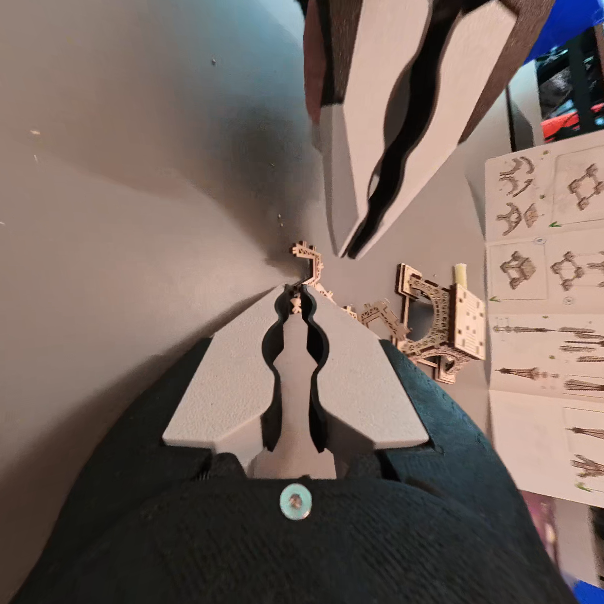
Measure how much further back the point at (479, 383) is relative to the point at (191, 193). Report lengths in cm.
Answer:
My estimate is 14.3 cm.
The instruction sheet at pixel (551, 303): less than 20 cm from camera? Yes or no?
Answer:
no
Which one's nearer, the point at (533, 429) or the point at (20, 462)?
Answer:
the point at (20, 462)
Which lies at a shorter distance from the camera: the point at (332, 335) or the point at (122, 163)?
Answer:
The point at (332, 335), it seems.
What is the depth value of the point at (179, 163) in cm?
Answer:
About 13.5 cm from the camera.
